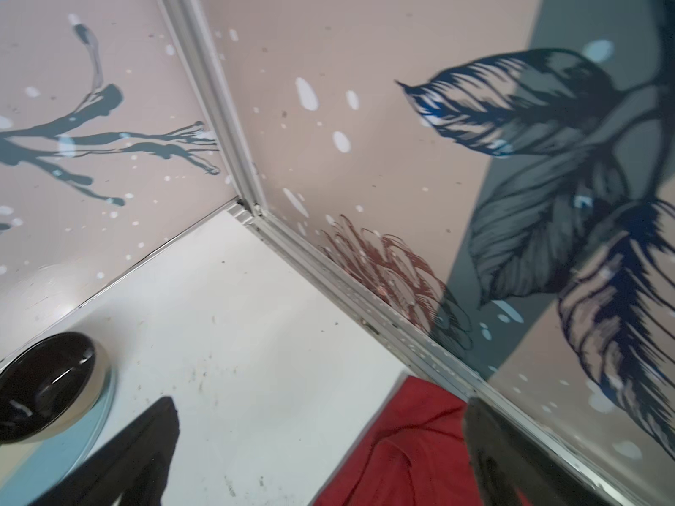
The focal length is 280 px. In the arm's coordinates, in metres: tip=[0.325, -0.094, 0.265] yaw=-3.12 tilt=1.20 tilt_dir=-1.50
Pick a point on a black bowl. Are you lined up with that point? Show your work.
Black bowl: at (40, 383)
Spot straight below the gripper: (349, 486)
Offset right in the image ≈ -0.374 m
Offset up in the image ≈ 0.089 m
Image right, in the arm's axes = (cos(yaw), sin(yaw)) = (cos(-3.12), sin(-3.12)) = (-1.000, -0.022)
Image up, in the arm's axes = (-sin(yaw), cos(yaw)) = (0.022, -1.000)
Move = offset right × image right + offset up × image up = -0.374 × (-1.000, -0.022) + 0.089 × (0.022, -1.000) = (0.376, -0.081) m
Target = tip + move = (0.325, -0.094) + (0.376, -0.081) = (0.701, -0.175) m
Length of the move = √(0.376² + (-0.081)²) = 0.385 m
Lined up (within 0.02 m)? 0.385 ≥ 0.02, so no
